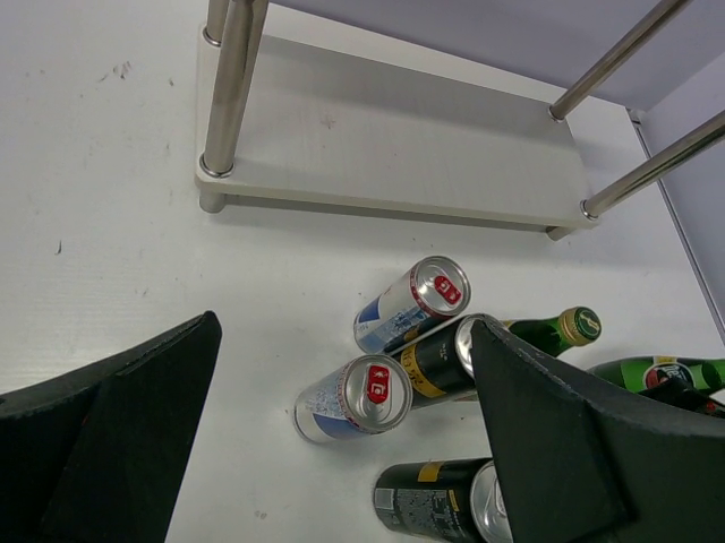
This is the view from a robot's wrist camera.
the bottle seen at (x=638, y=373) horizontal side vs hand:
right
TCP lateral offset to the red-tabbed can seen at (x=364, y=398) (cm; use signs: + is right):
0.8
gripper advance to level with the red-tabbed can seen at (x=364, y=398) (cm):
4.2
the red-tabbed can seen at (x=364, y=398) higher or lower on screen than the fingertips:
lower
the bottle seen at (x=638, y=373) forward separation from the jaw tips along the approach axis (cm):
13.5
